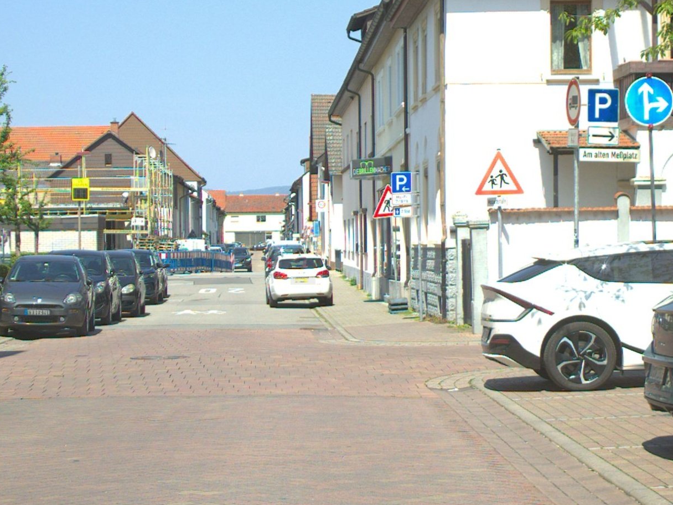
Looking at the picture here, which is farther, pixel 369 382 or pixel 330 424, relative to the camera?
pixel 369 382

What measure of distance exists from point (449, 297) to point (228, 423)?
22.4 m

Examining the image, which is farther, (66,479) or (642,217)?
(642,217)

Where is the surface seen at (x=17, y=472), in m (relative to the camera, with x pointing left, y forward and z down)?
(2.20, 13.05, 1.51)

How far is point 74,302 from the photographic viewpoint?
34.2 meters

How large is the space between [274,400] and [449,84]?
2033 cm

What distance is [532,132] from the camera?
117 ft

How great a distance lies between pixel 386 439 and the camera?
15.2 m

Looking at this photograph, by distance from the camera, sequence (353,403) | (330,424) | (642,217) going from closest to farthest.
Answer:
(330,424)
(353,403)
(642,217)

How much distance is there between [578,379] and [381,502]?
8537mm

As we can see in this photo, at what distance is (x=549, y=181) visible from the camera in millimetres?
35575

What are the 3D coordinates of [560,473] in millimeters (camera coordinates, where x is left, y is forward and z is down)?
(-1575, 13311, 1539)

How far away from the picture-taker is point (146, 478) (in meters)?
12.5

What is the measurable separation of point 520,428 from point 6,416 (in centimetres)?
492

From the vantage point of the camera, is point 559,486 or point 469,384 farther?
point 469,384

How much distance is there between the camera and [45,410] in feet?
60.2

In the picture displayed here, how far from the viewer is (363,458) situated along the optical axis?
13.8 meters

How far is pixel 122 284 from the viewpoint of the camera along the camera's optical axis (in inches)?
1594

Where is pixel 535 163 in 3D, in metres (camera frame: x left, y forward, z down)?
(-3.73, 35.59, -1.66)

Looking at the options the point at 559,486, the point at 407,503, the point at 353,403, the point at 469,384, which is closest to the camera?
the point at 407,503

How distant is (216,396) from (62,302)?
15.3m

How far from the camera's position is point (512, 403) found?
751 inches

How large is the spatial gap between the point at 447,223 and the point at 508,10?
555cm
